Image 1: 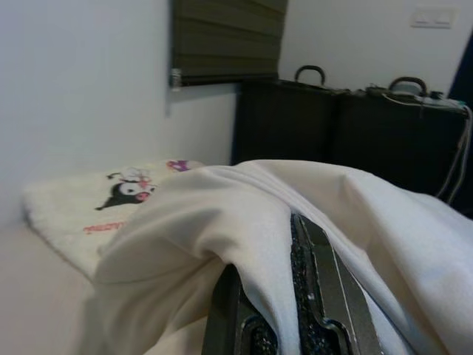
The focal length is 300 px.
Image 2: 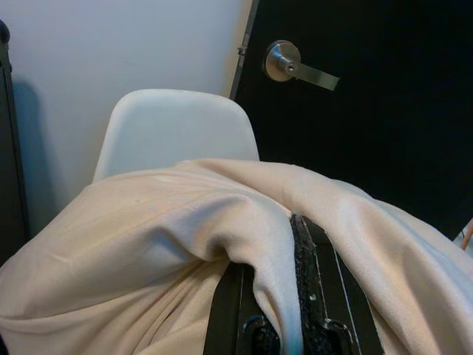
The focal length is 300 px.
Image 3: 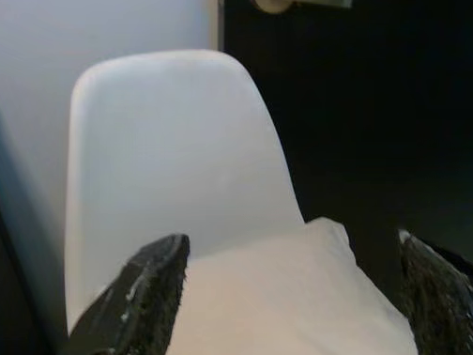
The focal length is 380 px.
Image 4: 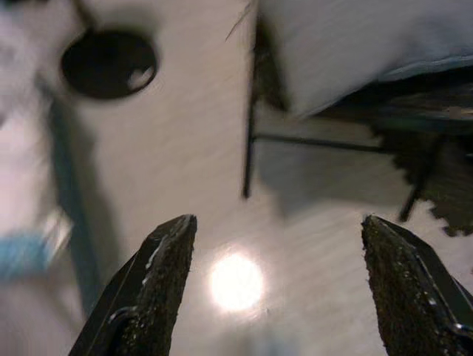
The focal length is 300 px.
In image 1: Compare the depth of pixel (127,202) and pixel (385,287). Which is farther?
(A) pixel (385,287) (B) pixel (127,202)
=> (B)
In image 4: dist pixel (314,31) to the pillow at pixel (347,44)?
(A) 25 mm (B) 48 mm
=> (B)
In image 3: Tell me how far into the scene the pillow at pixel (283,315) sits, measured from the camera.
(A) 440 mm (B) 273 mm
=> (A)
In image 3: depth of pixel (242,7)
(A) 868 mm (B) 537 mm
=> (B)
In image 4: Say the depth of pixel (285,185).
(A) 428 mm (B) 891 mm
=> (B)
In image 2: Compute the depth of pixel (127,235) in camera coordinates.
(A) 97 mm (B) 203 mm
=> (A)
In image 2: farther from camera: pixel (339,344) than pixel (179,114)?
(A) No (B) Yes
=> (A)
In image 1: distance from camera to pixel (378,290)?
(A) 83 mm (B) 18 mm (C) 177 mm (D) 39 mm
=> (A)
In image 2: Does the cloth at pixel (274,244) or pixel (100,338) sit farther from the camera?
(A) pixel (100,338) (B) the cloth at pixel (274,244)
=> (A)
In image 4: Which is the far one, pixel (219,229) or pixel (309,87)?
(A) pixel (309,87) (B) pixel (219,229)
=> (B)
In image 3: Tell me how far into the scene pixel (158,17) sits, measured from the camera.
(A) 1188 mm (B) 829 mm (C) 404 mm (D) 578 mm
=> (D)
